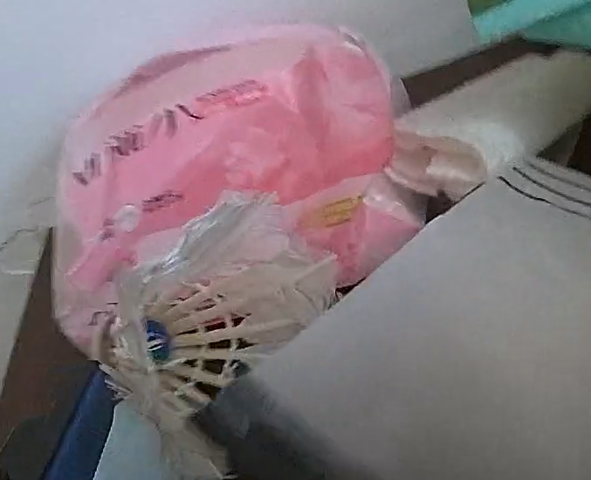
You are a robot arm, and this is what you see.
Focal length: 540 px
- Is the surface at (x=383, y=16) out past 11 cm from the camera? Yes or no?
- yes
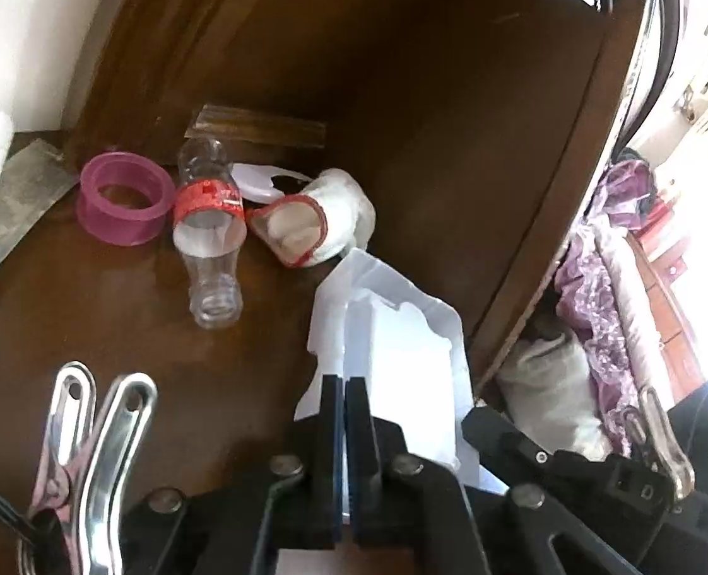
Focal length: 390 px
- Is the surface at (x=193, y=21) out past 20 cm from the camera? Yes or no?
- no
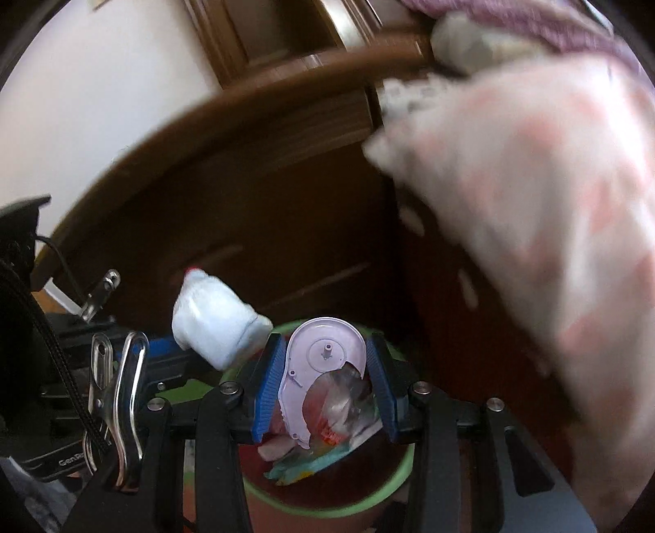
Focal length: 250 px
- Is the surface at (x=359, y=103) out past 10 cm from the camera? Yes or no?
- yes
